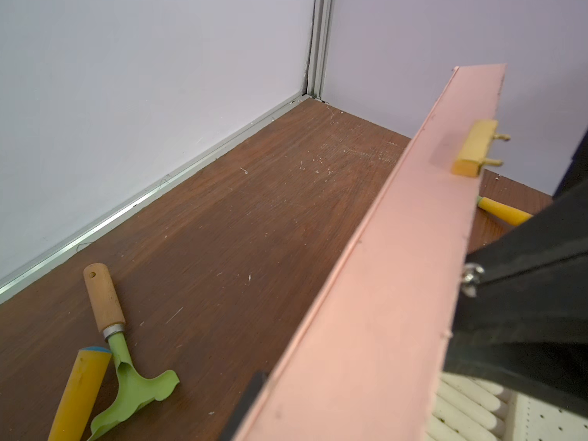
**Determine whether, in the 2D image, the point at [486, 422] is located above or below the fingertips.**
below

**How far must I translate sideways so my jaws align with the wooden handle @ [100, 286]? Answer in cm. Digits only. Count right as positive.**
-22.3

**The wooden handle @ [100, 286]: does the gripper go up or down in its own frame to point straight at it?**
down

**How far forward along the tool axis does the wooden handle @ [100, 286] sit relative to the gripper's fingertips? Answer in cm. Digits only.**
16.7

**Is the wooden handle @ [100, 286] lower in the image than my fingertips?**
no

